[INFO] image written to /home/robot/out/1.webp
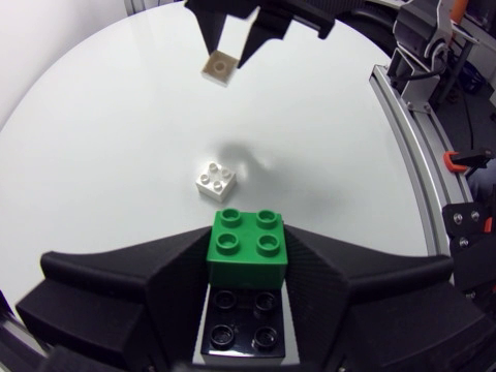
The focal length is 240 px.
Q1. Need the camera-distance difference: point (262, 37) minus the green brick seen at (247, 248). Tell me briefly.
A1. It's 7.8 centimeters farther away.

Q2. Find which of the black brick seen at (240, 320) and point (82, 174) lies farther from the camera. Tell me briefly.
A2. Point (82, 174), it's more distant.

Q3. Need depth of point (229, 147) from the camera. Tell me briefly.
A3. 28.5 centimeters from the camera.

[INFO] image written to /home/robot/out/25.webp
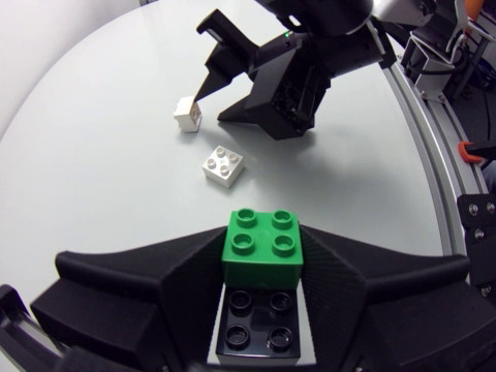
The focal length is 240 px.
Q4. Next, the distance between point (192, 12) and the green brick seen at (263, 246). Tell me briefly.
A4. It's about 63.2 centimeters.

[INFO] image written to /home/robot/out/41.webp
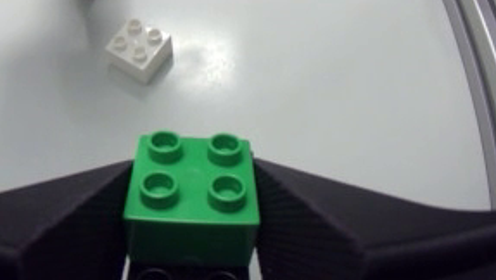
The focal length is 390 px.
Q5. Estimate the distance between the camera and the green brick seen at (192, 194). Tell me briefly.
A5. Approximately 9.0 centimeters.

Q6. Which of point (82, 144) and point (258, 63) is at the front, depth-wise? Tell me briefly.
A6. Point (82, 144), it seems.

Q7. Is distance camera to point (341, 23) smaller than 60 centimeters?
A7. Yes

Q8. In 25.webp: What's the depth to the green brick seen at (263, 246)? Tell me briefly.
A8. About 9.4 centimeters.

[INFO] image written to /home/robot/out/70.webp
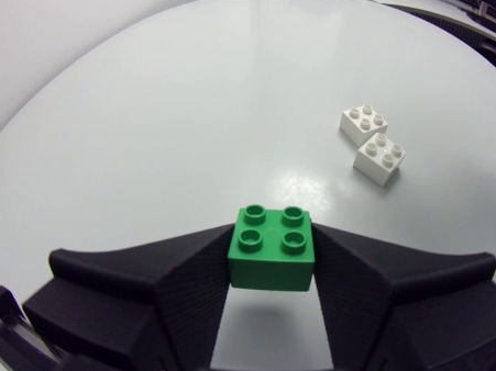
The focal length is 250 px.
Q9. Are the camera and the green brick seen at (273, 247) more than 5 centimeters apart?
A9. Yes

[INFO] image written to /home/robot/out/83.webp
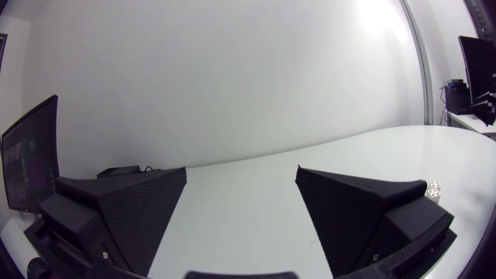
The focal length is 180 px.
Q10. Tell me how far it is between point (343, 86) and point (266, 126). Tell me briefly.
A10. The distance is about 44.7 centimeters.

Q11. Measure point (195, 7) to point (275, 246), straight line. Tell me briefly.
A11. Close to 93.8 centimeters.

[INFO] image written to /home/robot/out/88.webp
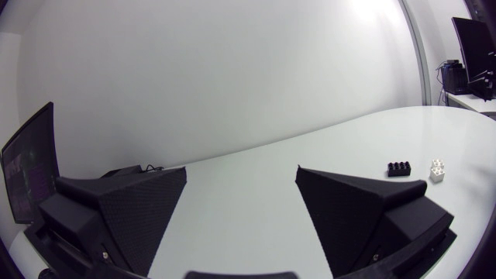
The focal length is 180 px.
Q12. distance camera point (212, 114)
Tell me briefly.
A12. 76.7 centimeters.

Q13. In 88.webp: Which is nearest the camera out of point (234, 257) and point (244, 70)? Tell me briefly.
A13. Point (234, 257) is the nearer one.

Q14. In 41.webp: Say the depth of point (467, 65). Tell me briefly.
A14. Looks like 27.6 centimeters.

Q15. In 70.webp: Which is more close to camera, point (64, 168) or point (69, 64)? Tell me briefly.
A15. Point (64, 168) is nearer the lens.

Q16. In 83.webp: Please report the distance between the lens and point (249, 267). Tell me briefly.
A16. 22.0 centimeters, roughly.

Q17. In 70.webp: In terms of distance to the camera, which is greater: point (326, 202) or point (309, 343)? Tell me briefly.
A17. Point (326, 202) lies farther out.

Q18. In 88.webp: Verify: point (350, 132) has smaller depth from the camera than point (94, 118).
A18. Yes

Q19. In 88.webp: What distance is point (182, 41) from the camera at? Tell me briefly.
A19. The depth is 69.9 centimeters.

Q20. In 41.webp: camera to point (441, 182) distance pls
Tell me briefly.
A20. The depth is 24.4 centimeters.

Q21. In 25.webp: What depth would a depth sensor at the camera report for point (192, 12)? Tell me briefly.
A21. Somewhere near 48.2 centimeters.

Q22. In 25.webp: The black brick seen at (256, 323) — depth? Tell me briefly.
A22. Approximately 8.5 centimeters.

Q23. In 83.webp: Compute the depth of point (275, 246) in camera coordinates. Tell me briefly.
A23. Close to 26.1 centimeters.

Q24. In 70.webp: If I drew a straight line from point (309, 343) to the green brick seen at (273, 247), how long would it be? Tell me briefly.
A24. Estimated: 8.3 centimeters.

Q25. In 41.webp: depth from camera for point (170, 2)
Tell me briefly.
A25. Looks like 27.0 centimeters.

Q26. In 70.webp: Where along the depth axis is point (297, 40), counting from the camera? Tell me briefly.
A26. That's 34.1 centimeters.

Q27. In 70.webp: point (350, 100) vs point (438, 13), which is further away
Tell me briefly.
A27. Farther: point (438, 13)

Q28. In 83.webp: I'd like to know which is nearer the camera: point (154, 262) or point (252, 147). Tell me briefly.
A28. Point (154, 262) is nearer the lens.

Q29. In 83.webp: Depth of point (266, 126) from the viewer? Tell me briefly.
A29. Depth: 78.2 centimeters.

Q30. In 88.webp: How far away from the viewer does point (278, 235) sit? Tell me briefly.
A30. It's about 26.4 centimeters away.

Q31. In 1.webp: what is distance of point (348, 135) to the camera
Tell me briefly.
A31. The depth is 29.4 centimeters.

